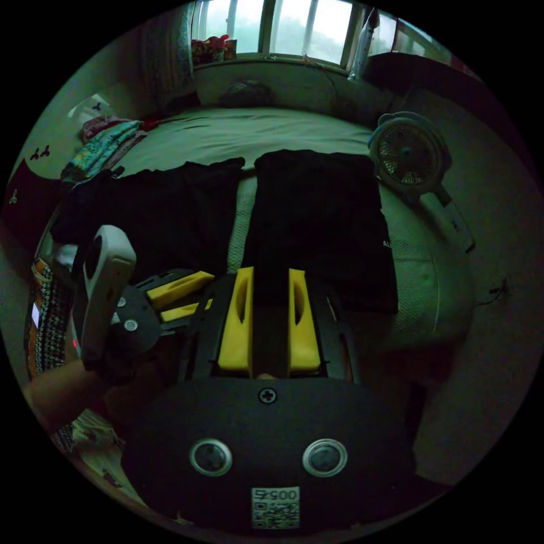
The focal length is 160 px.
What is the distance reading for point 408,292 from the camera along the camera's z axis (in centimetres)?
30.8

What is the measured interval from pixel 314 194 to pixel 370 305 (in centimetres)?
21.9

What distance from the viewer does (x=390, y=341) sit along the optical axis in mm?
295

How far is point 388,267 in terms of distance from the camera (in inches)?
10.14

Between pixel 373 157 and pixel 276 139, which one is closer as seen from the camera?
pixel 373 157

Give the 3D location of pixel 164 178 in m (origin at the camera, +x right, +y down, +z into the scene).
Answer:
(-0.366, -0.329, 0.399)

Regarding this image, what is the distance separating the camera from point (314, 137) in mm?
573

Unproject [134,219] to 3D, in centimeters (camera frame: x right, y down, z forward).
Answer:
(-39.9, -16.7, 33.7)

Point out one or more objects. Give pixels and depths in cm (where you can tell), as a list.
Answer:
- bed [272,133]: 56.2 cm
- black t-shirt [164,215]: 34.7 cm
- small fan [409,154]
- window [283,25]

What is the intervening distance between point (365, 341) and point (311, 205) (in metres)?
0.293

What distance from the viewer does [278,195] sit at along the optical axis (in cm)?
26.4

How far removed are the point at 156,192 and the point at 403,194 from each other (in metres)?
0.854

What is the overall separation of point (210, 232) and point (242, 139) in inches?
19.99

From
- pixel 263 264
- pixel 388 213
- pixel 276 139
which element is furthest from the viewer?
pixel 276 139

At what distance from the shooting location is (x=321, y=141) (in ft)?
1.813

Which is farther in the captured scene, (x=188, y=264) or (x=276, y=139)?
(x=276, y=139)

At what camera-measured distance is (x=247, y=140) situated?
50.5 cm

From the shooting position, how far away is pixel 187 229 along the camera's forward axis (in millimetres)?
330
